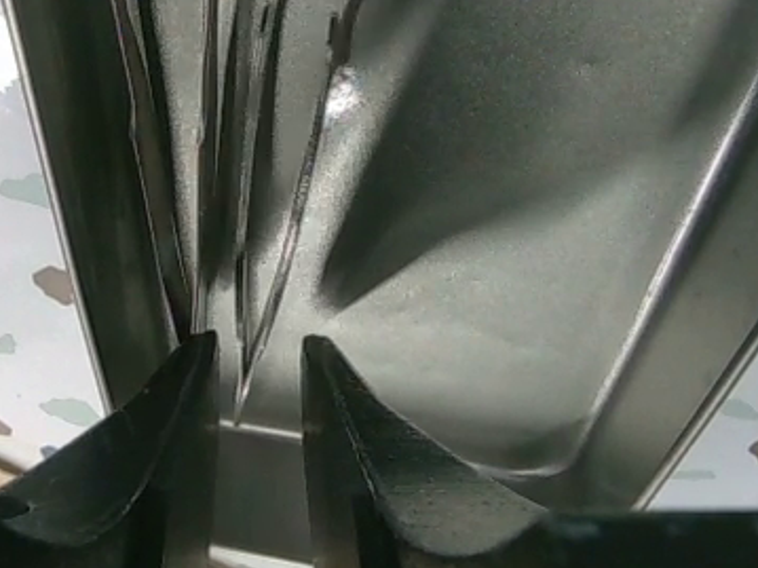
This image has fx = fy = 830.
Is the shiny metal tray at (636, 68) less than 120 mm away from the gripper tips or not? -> yes
